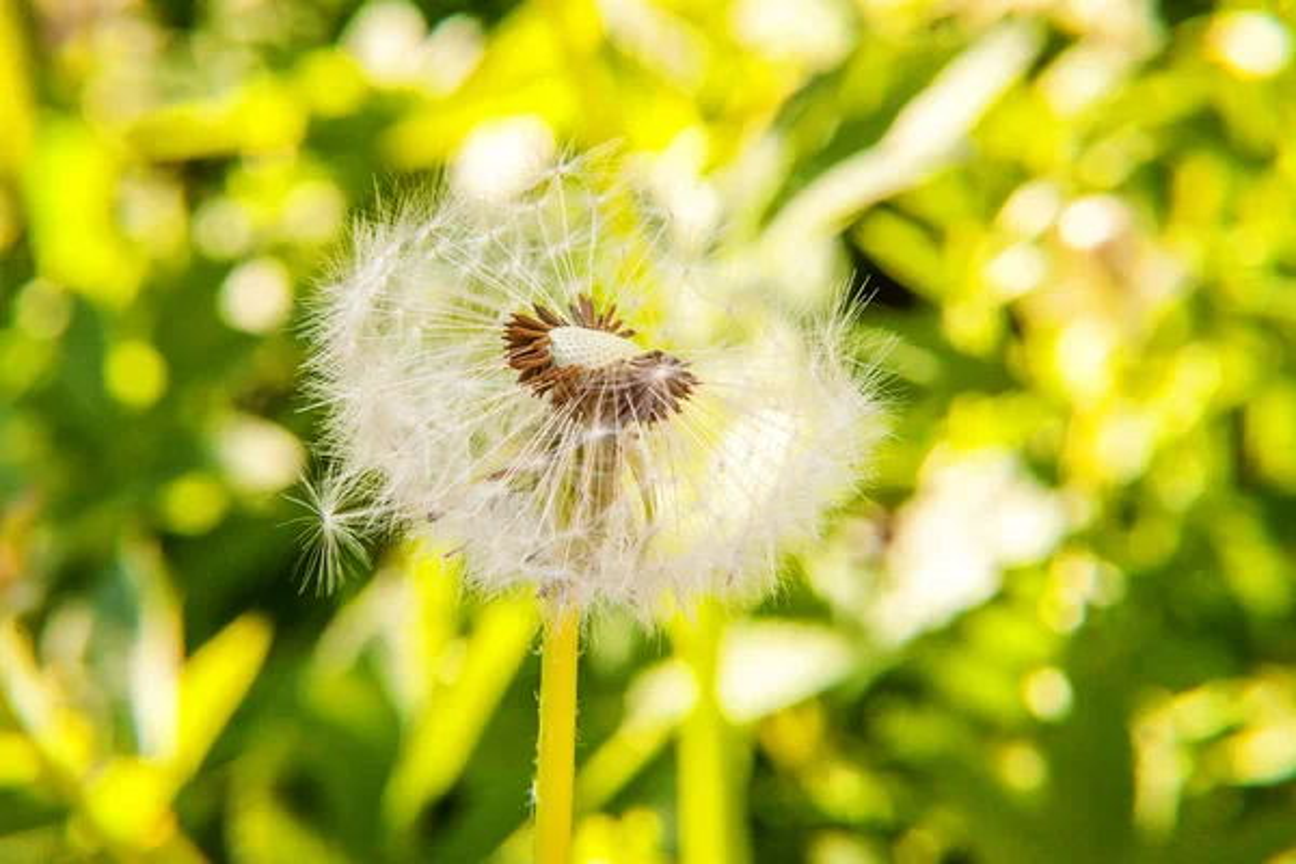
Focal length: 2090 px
> Estimate the distance from the camera to the brown seed center.
A) 21.6 centimetres
B) 14.6 centimetres
B) 14.6 centimetres
> What's the biggest dimension of the brown seed center?
1.4 centimetres.
